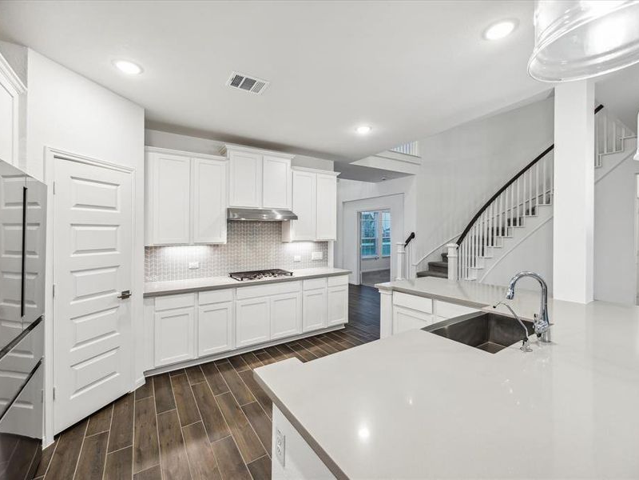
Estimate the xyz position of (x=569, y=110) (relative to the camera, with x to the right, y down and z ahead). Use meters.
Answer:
(1.92, -1.00, 2.24)

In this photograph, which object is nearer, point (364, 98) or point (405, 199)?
point (364, 98)

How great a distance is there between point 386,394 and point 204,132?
3529 millimetres

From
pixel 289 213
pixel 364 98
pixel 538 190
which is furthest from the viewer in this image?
pixel 538 190

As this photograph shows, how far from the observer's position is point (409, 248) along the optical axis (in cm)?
631

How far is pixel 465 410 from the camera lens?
2.90 feet

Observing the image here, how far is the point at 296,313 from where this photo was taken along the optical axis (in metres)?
3.89

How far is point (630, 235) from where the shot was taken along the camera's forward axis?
12.8ft

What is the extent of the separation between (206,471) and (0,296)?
1.48 metres

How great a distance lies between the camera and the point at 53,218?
204 cm

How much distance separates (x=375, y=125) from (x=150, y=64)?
226 cm

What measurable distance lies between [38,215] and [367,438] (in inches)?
86.1

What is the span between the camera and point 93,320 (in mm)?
2307

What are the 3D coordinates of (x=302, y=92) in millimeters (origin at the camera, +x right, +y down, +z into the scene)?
(-150, -1300, 2550)

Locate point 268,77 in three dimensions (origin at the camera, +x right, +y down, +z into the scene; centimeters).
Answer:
(-40, -129, 229)

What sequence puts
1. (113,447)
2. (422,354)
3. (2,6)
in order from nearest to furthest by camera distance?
(422,354) < (2,6) < (113,447)

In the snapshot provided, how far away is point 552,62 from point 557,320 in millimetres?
1490

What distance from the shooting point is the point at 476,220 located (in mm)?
5269

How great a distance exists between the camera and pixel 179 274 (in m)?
3.49

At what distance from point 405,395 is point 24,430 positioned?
1996 mm

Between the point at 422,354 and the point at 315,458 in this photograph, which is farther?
the point at 422,354

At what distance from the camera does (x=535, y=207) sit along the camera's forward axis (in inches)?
189

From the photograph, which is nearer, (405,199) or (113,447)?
(113,447)
